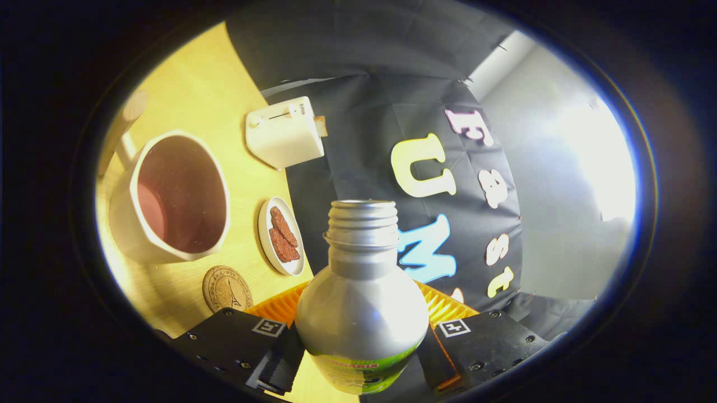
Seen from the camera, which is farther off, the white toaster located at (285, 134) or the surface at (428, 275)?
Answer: the surface at (428, 275)
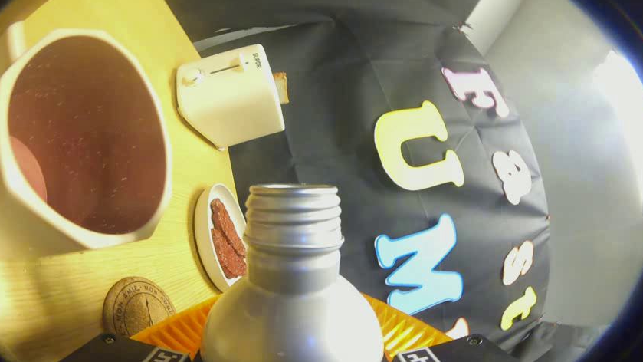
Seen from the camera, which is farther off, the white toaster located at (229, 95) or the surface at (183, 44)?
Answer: the surface at (183, 44)
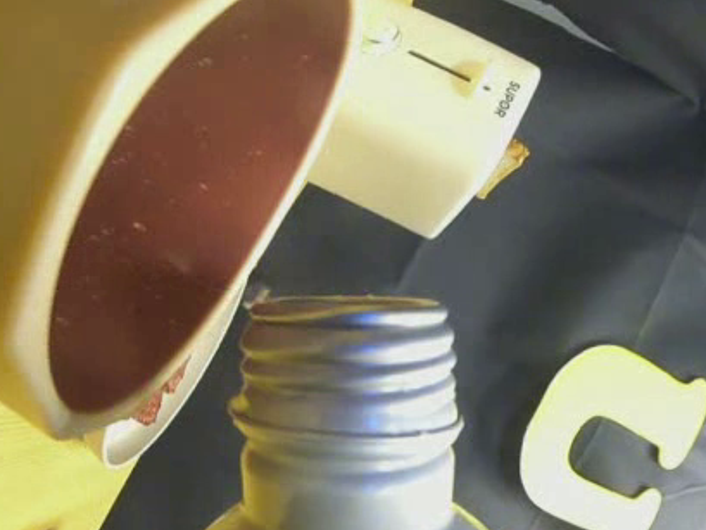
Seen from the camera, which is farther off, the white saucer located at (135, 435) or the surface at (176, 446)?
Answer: the surface at (176, 446)
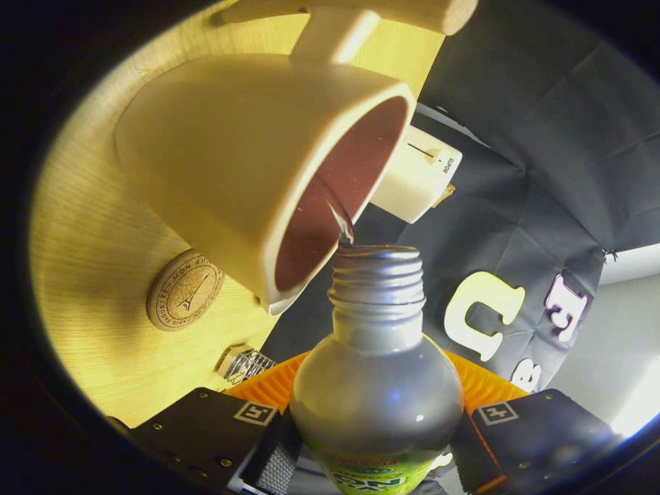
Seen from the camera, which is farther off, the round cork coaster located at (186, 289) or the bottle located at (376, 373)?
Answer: the round cork coaster
